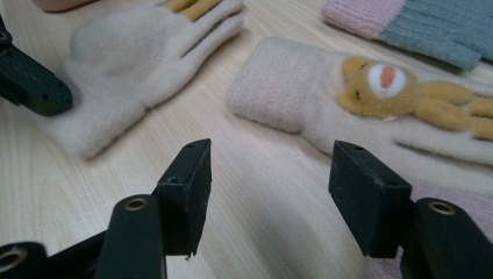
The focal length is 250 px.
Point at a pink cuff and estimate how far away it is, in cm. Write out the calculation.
Position in the image: (363, 16)
Opposite edges: (326, 19), (392, 19)
Apparent span = 392 - 326 = 66 px
Actual span ≈ 4.9 cm
Distance = focal length × actual span / apparent span = 250 × 4.9 / 66 = 18.6 cm
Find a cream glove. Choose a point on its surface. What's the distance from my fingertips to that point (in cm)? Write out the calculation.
Where the fingertips would meet: pixel (266, 154), depth ≈ 11.2 cm
Cream glove: pixel (141, 49), depth ≈ 18.7 cm
Forward = object depth - fingertip depth = 18.7 - 11.2 = 7.5 cm
Right of the fingertips ≈ -8.7 cm
Down from the fingertips ≈ -7.4 cm
Total distance = √(forward² + right² + down²) = √(7.5² + (-8.7)² + (-7.4)²) = 13.7 cm
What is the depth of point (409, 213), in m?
0.07
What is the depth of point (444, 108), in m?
0.14
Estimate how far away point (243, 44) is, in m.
0.21
